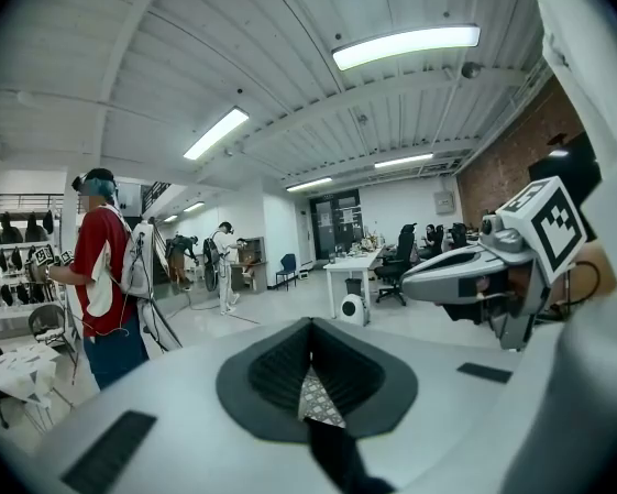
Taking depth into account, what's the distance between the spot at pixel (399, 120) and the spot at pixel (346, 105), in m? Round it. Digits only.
1.2
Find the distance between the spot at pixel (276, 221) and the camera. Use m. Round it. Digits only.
4.1
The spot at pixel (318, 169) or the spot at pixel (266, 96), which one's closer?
spot at pixel (266, 96)
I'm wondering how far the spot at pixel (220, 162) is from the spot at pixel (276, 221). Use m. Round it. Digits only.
1.9
